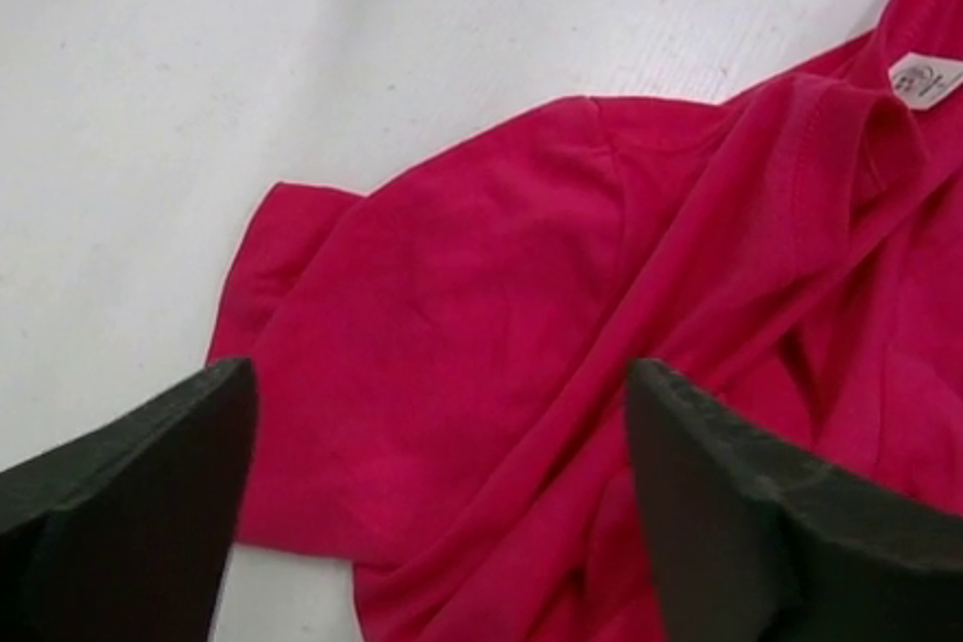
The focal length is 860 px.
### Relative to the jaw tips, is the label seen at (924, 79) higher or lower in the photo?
In the photo, the label seen at (924, 79) appears higher than the jaw tips.

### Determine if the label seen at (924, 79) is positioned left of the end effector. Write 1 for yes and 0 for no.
0

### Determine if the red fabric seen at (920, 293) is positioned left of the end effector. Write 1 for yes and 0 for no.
0

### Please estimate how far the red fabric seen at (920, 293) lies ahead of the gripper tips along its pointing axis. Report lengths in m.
0.10 m more.

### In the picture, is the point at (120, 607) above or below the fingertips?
In the picture, the point at (120, 607) is below the fingertips.

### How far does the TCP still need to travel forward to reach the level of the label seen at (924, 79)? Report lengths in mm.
Still 169 mm.

